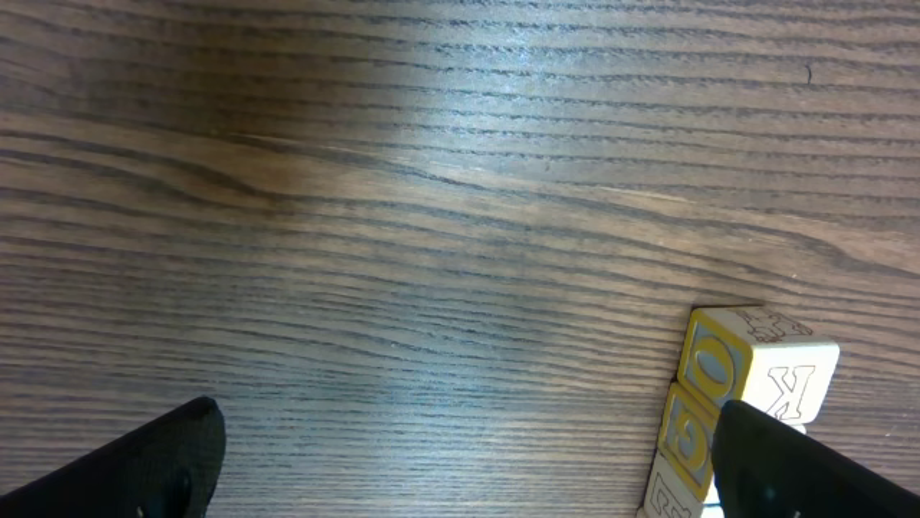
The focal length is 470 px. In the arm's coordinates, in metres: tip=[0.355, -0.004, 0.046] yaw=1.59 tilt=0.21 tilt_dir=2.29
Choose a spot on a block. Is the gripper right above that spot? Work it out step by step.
Block: pixel (758, 360)
Where the gripper would land: (431, 314)
Gap right in the picture ≈ 0.093 m
Gap up in the picture ≈ -0.008 m
Picture right, in the arm's axes = (cos(yaw), sin(yaw)) = (cos(1.59), sin(1.59)) = (-0.019, 1.000)
Picture up, in the arm's axes = (-sin(yaw), cos(yaw)) = (-1.000, -0.019)
Move = gap right × picture right + gap up × picture up = 0.093 × (-0.019, 1.000) + (-0.008) × (-1.000, -0.019) = (0.006, 0.093) m
New position = tip + move = (0.355, -0.004) + (0.006, 0.093) = (0.361, 0.089) m
Distance to move = √(0.006² + 0.093²) = 0.093 m
Lined up (within 0.02 m)? 0.093 ≥ 0.02, so no
